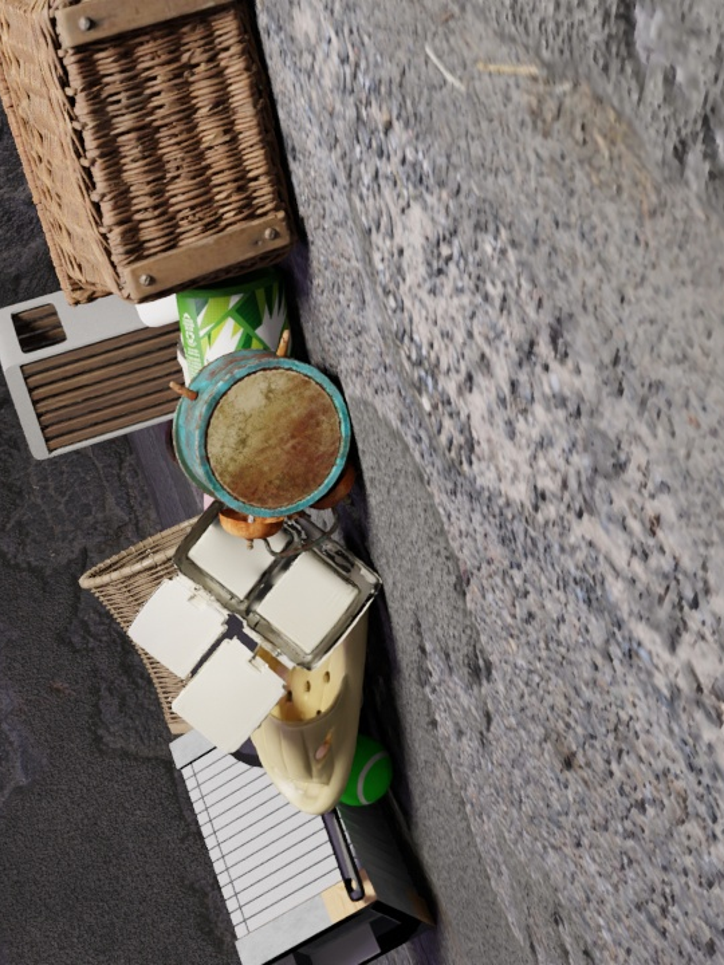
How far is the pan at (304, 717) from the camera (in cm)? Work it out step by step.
Edges: (361, 617), (358, 901)
Physical span across the view ≈ 26.5 cm
Span in pixels = sqrt((361 - 358)^2 + (901 - 617)^2) = 284 px
Focal length ≈ 1230 px
Depth = focal length * physical span / span in pixels = 1230 * 26.5 / 284 = 114.8 cm
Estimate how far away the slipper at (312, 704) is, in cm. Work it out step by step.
Edges: (362, 613), (327, 812)
Physical span across the view ≈ 17.0 cm
Span in pixels = sqrt((362 - 327)^2 + (812 - 613)^2) = 202 px
Depth = focal length * physical span / span in pixels = 1230 * 17.0 / 202 = 103.5 cm
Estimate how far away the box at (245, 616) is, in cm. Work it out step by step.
Edges: (327, 530), (171, 708)
Physical span across the view ≈ 18.4 cm
Span in pixels = sqrt((327 - 171)^2 + (708 - 530)^2) = 237 px
Depth = focal length * physical span / span in pixels = 1230 * 18.4 / 237 = 95.5 cm
